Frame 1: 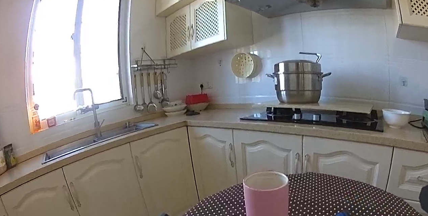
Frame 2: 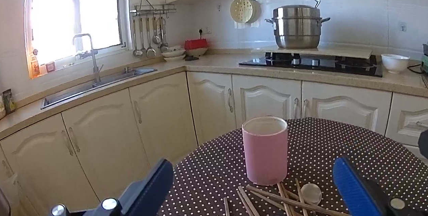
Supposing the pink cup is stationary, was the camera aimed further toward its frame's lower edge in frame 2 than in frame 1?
yes
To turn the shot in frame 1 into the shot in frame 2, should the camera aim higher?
no
